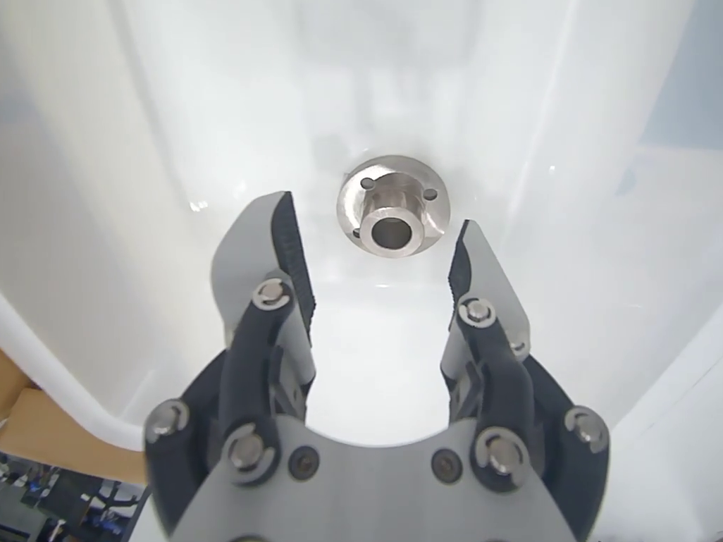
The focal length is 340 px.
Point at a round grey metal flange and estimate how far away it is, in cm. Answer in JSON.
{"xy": [394, 209], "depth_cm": 14.6}
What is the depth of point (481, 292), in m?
0.098
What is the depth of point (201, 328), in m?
0.249
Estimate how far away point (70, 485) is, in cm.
244.8
